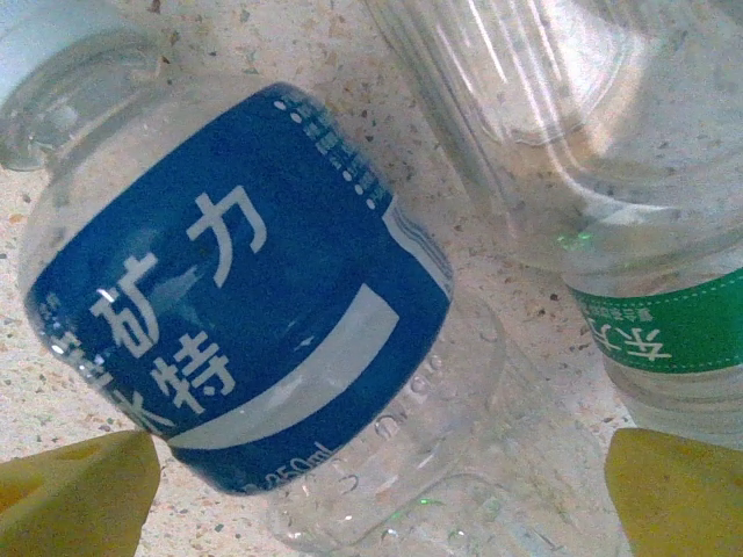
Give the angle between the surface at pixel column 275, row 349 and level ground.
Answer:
17 deg
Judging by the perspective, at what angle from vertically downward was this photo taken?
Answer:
21 deg
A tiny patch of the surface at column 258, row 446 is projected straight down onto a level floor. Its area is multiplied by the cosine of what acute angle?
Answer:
6 deg
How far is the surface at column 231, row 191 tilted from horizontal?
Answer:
39 deg
